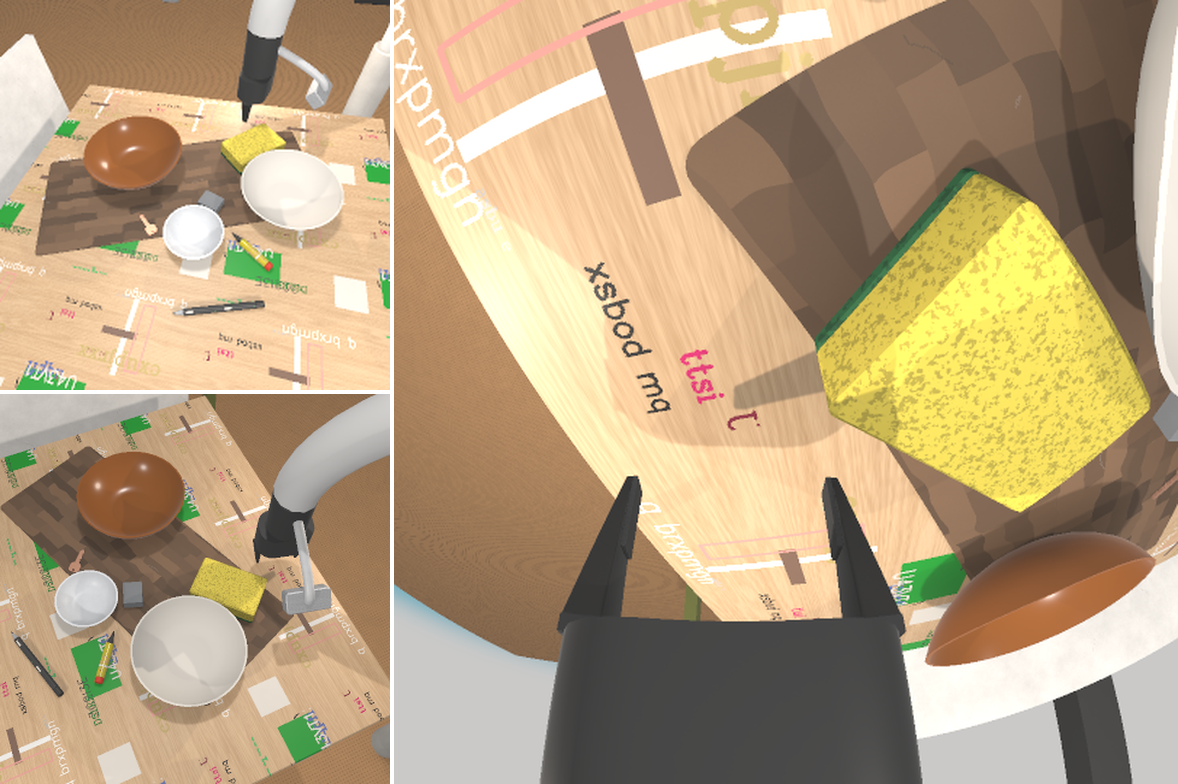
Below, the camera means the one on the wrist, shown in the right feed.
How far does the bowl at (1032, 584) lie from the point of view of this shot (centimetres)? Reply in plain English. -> The bowl at (1032, 584) is at a depth of 20.2 cm.
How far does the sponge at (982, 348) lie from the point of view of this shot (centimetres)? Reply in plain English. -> The sponge at (982, 348) is at a depth of 9.7 cm.
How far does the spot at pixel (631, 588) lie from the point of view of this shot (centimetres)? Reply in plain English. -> The spot at pixel (631, 588) is at a depth of 214.2 cm.
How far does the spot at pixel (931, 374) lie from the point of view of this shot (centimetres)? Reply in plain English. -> The spot at pixel (931, 374) is at a depth of 10.2 cm.
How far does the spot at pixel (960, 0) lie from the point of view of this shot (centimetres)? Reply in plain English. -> The spot at pixel (960, 0) is at a depth of 6.7 cm.
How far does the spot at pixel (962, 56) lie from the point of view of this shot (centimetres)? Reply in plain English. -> The spot at pixel (962, 56) is at a depth of 7.8 cm.
